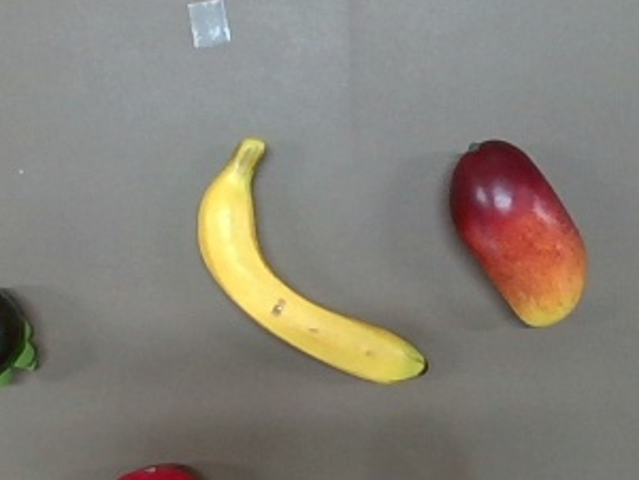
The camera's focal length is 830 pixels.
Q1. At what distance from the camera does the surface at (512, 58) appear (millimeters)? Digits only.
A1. 550

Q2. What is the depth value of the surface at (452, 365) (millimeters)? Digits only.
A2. 569

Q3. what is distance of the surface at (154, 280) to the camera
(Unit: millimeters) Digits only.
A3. 557

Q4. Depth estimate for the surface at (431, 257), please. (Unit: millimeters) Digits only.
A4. 561

